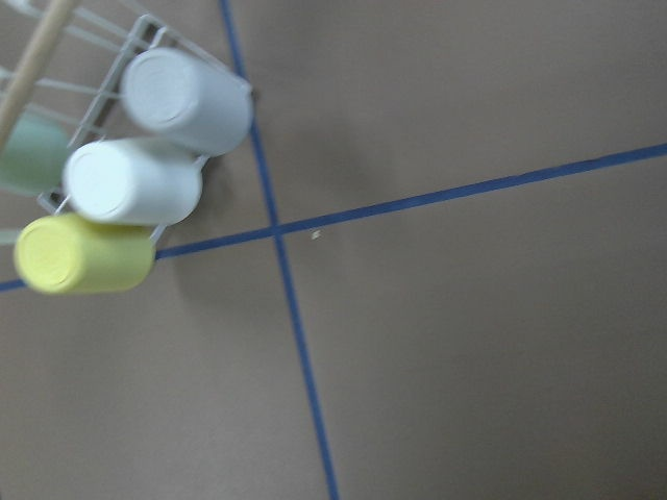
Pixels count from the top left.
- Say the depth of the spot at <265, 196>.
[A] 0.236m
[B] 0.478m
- B
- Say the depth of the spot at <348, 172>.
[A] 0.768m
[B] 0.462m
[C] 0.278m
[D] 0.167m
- B
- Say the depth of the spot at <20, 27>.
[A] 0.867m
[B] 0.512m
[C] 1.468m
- B
